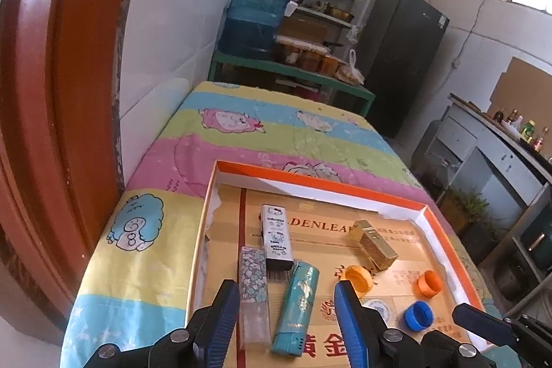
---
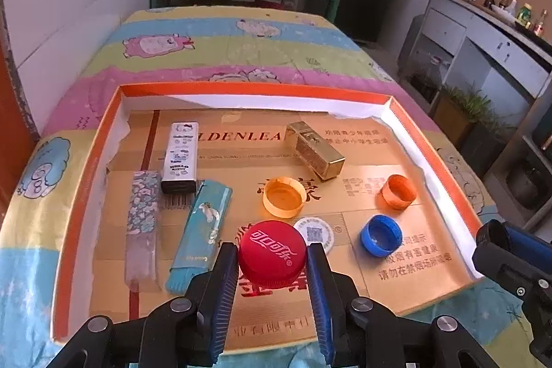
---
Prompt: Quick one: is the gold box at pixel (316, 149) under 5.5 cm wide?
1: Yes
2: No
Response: 1: Yes

